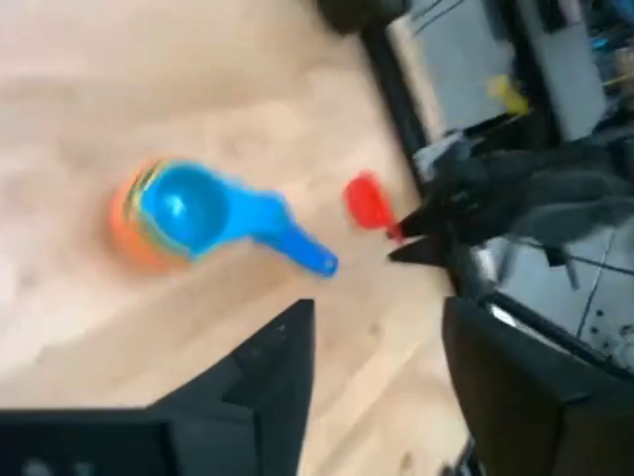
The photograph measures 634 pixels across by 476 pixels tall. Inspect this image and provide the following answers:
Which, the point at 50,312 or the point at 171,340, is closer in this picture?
the point at 50,312

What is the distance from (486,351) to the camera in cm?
7.8

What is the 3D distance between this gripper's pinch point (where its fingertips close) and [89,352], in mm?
287

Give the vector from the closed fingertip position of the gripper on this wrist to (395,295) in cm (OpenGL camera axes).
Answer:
(9.5, -6.1, -48.8)

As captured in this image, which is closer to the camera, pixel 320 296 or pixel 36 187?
pixel 36 187

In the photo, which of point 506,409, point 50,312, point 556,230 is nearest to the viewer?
point 506,409

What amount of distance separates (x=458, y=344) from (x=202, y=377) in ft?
0.181

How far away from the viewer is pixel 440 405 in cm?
62.2

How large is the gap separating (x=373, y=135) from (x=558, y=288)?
3.626 metres

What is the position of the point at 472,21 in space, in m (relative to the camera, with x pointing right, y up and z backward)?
(1.190, 1.653, -3.206)

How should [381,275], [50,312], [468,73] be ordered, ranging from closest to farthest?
[50,312], [381,275], [468,73]

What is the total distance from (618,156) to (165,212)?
386mm

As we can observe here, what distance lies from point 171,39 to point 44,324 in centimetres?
28.1

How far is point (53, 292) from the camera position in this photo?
1.023 ft

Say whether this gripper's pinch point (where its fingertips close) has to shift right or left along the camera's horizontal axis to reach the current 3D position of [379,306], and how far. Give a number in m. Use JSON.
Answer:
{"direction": "right", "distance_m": 0.068}

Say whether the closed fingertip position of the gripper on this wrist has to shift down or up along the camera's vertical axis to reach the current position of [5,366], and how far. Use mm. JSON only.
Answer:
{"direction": "down", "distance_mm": 63}

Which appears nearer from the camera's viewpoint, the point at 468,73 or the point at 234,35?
the point at 234,35

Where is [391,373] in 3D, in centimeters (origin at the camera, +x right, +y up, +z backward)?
(9.9, -17.9, -55.7)

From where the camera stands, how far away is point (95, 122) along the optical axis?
35.5 cm

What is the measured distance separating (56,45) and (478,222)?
15.36 inches

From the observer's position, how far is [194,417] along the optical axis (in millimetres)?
39

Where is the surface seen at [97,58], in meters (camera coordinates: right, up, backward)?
(-0.182, 0.149, -0.365)

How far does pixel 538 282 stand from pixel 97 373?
3.554 metres

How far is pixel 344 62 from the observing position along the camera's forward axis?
0.612 metres

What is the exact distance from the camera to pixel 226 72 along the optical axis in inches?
18.09

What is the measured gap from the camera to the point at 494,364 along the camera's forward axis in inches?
2.93

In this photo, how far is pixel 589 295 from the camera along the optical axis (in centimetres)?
414.4
